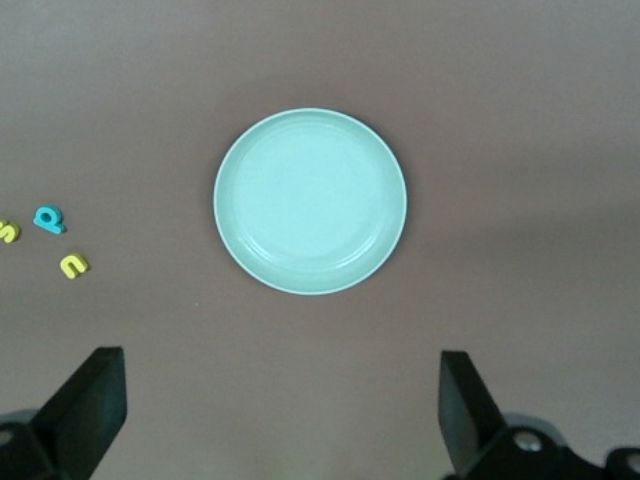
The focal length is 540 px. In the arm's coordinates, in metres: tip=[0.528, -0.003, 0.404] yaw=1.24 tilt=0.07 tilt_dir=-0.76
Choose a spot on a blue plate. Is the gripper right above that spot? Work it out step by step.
Blue plate: pixel (311, 183)
Going straight down, the gripper lands at: (319, 157)
Offset right in the image ≈ -0.009 m
Offset up in the image ≈ -0.027 m
Image right, in the arm's axes = (cos(yaw), sin(yaw)) = (cos(1.24), sin(1.24)) = (0.325, 0.946)
Image up, in the arm's axes = (-sin(yaw), cos(yaw)) = (-0.946, 0.325)
Move = offset right * image right + offset up * image up = -0.009 * (0.325, 0.946) + (-0.027) * (-0.946, 0.325) = (0.023, -0.017) m
New position = tip + move = (0.528, -0.003) + (0.023, -0.017) = (0.551, -0.020) m
Distance to move = sqrt(0.023^2 + (-0.017)^2) = 0.029 m
Lined up (within 0.02 m)? 0.029 >= 0.02, so no
